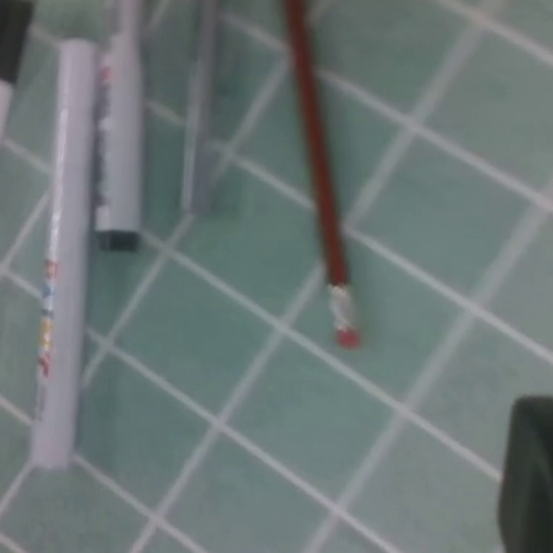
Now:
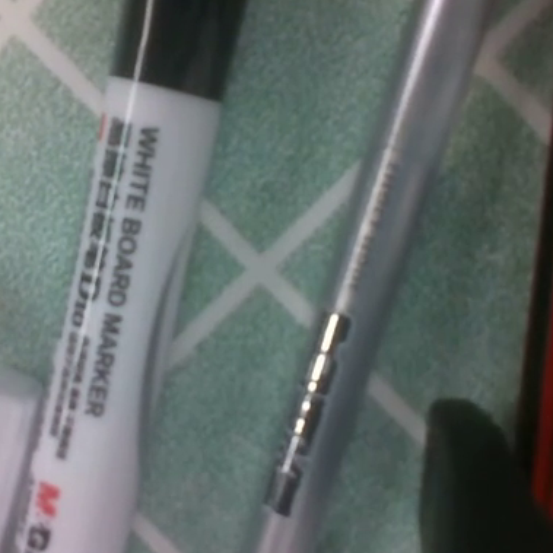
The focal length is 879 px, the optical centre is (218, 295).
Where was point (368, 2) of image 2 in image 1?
out of view
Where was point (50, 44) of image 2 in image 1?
out of view
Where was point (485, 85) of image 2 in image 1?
out of view
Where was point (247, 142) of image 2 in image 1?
out of view
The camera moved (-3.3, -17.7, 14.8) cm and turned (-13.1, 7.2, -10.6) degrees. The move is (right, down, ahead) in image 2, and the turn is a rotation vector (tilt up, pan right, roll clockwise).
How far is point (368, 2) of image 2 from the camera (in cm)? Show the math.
In image 1: out of view, so can't triangulate
Depth by eye ≈ 11.1 cm
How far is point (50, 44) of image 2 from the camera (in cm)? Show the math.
In image 1: out of view, so can't triangulate
Depth by eye ≈ 11.5 cm
